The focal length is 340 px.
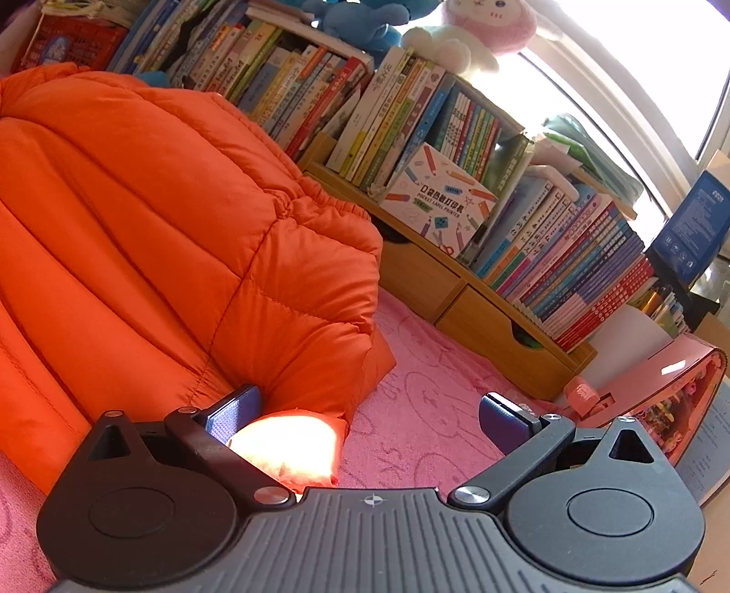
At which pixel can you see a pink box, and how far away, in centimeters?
(656, 378), 28.7 centimeters

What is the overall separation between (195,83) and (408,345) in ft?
1.457

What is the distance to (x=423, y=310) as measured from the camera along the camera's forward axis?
1.385ft

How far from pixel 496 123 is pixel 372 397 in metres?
0.398

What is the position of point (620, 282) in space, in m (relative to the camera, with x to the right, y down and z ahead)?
(0.382, -0.049, 0.426)

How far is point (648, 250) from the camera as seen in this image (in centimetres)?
41.9

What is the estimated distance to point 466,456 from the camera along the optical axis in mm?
243

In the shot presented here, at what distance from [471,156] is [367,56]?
0.193 meters

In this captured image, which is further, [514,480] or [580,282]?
[580,282]

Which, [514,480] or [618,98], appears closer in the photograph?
[514,480]

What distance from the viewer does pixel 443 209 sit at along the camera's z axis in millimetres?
380

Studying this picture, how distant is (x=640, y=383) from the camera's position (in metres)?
0.308

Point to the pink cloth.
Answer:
[433,410]

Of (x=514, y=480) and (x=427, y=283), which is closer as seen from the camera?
(x=514, y=480)

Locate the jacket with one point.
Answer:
(150, 236)

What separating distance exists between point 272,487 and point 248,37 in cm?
50.3

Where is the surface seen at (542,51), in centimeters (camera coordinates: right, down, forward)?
(30.5, -47.4, 42.2)

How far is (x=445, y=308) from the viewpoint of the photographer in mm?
423

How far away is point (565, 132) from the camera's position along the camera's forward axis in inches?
16.45

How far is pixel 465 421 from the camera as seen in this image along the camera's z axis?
29.0cm
